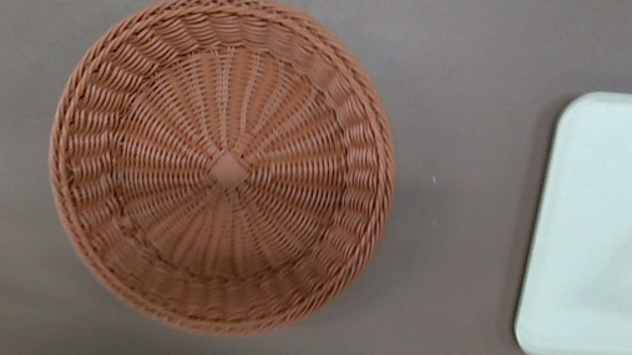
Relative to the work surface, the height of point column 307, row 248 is 1.6 centimeters.
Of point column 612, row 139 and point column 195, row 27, point column 195, row 27 is higher.
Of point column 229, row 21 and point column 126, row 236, point column 229, row 21 is higher.
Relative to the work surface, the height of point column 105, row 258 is 4.8 centimeters.
